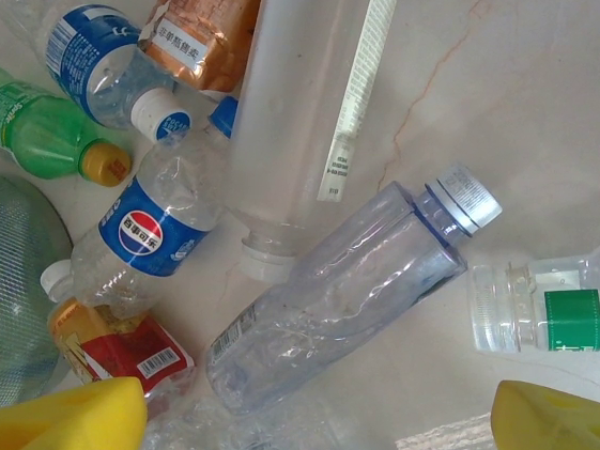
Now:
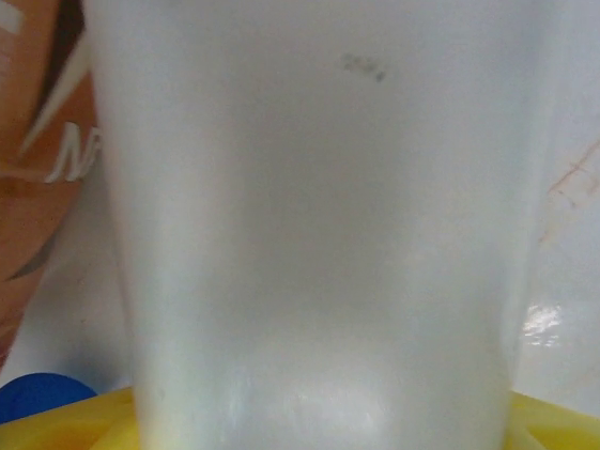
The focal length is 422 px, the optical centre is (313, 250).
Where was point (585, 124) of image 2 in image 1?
out of view
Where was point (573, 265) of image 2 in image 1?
[480, 47]
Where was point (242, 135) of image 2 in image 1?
out of view
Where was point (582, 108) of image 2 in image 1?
out of view
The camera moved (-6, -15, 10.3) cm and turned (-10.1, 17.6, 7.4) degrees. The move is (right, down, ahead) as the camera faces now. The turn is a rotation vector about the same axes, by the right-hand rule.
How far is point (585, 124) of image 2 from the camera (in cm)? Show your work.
Match in image 1: out of view, so can't triangulate
Depth by eye ~ 9.3 cm
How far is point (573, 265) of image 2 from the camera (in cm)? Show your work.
Match in image 1: (480, 47)
Lens distortion: small
With the camera's turn undone = (480, 47) rotated by (10.1, -17.6, -7.4) degrees = (320, -50)
Shift in y = -50 - 265 = -315 px
Pixels from centre = -50 - 250 = -300 px
Depth = (focal length * move down - pixels from centre * move ahead) / shift = (422 * (-15) - (-300) * 10.3) / (-315) = (-6330 - (-3090)) / (-315) = -3240 / (-315) = 10.3 cm
